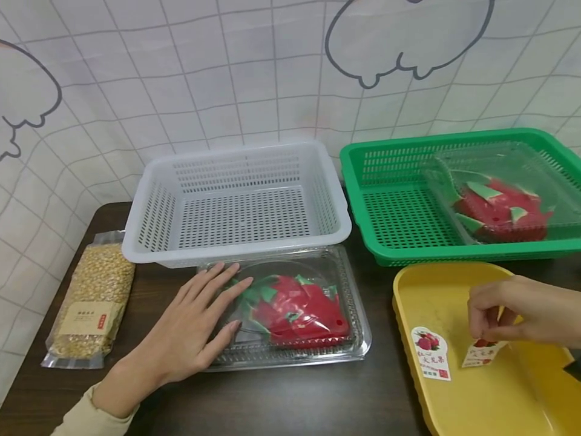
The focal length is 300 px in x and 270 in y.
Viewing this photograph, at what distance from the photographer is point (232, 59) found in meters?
0.44

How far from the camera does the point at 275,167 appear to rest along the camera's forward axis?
2.049ft

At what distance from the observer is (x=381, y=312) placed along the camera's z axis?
0.47 metres

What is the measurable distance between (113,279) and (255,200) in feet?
1.02

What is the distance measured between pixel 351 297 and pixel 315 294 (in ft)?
0.15

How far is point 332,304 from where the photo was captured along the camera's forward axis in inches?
15.16

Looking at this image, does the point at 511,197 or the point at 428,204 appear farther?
the point at 428,204

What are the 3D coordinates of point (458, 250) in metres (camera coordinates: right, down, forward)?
(0.230, 0.050, 0.447)

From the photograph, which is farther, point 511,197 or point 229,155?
point 229,155

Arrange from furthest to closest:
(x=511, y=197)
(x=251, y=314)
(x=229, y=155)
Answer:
(x=229, y=155)
(x=511, y=197)
(x=251, y=314)

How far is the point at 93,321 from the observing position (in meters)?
0.42

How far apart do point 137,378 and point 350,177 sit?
1.401ft

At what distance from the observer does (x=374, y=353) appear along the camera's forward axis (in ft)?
1.41

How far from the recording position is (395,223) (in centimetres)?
57.1

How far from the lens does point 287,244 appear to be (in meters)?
0.45

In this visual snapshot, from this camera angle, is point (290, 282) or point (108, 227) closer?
point (290, 282)

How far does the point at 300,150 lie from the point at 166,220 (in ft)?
1.01

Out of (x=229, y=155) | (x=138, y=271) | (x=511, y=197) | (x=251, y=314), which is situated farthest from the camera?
(x=229, y=155)

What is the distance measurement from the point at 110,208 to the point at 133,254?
0.29 meters

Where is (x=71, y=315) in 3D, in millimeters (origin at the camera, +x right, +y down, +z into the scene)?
(-339, 167, 431)

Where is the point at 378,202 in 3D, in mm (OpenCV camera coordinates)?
(170, -34, 608)

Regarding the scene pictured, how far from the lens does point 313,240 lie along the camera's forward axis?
1.458 ft

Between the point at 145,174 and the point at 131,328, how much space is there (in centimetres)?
30.1
